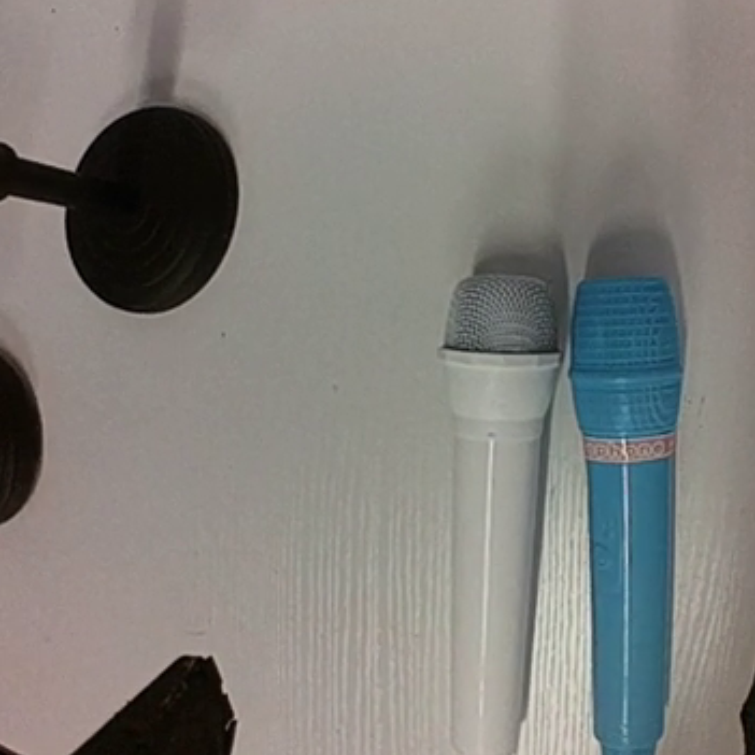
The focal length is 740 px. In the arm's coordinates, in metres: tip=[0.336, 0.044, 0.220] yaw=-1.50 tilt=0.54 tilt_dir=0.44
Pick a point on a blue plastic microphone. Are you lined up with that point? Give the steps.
Blue plastic microphone: at (629, 519)
Spot straight below the gripper: (589, 476)
Offset right in the image ≈ 0.016 m
Offset up in the image ≈ -0.017 m
Image right, in the arm's axes = (cos(yaw), sin(yaw)) = (cos(-1.50), sin(-1.50)) = (0.071, -0.997)
Image up, in the arm's axes = (-sin(yaw), cos(yaw)) = (0.997, 0.071)
Move = offset right × image right + offset up × image up = 0.016 × (0.071, -0.997) + (-0.017) × (0.997, 0.071) = (-0.016, -0.017) m
Target = tip + move = (0.336, 0.044) + (-0.016, -0.017) = (0.320, 0.027) m
Length of the move = √((-0.016)² + (-0.017)²) = 0.023 m
Lined up (within 0.02 m)? 0.023 ≥ 0.02, so no
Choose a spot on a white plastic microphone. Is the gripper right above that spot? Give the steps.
White plastic microphone: at (500, 519)
Spot straight below the gripper: (589, 476)
Offset right in the image ≈ -0.036 m
Offset up in the image ≈ -0.018 m
Image right, in the arm's axes = (cos(yaw), sin(yaw)) = (cos(-1.50), sin(-1.50)) = (0.071, -0.997)
Image up, in the arm's axes = (-sin(yaw), cos(yaw)) = (0.997, 0.071)
Move = offset right × image right + offset up × image up = -0.036 × (0.071, -0.997) + (-0.018) × (0.997, 0.071) = (-0.021, 0.035) m
Target = tip + move = (0.336, 0.044) + (-0.021, 0.035) = (0.315, 0.079) m
Length of the move = √((-0.021)² + 0.035²) = 0.041 m
Lined up (within 0.02 m)? 0.041 ≥ 0.02, so no
